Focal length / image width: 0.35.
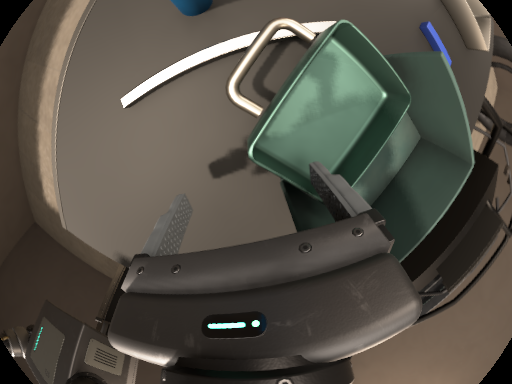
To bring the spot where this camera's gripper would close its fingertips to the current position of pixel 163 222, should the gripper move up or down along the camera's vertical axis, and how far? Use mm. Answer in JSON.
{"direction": "down", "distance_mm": 26}

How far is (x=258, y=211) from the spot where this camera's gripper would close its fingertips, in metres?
0.085

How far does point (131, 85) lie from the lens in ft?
0.450

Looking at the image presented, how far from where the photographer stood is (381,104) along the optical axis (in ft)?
0.456

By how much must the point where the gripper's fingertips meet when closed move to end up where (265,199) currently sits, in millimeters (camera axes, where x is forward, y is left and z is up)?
(70, -19, -13)

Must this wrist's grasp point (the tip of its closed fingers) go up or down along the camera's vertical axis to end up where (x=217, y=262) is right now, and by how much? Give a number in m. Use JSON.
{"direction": "down", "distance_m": 0.030}

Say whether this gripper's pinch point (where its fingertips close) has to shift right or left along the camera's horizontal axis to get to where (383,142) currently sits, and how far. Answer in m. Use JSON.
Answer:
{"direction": "right", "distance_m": 0.122}

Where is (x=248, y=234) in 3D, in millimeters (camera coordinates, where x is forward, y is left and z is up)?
(252, 11, -62)

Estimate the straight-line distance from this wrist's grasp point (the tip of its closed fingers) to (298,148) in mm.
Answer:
63

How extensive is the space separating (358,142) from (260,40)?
135mm

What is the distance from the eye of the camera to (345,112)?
0.482 feet

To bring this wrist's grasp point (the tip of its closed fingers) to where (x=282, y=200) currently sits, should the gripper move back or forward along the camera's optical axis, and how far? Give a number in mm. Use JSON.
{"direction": "forward", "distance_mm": 73}

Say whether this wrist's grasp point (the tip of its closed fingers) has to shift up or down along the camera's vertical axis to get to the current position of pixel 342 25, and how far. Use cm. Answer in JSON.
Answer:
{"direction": "up", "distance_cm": 12.4}

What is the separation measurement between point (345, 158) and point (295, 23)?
0.449 ft

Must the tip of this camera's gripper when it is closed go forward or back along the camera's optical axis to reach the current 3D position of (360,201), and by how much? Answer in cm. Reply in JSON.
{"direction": "back", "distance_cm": 6.5}

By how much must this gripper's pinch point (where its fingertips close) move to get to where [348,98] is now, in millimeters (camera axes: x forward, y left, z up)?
(-13, -97, 87)

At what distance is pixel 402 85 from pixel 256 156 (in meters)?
0.151

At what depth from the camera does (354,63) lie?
0.120 m

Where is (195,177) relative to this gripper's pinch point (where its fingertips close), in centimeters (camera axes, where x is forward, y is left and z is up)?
(4.9, 6.4, 1.4)

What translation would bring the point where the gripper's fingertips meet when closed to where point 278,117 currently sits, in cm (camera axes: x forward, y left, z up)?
(-0.4, -2.8, 6.3)
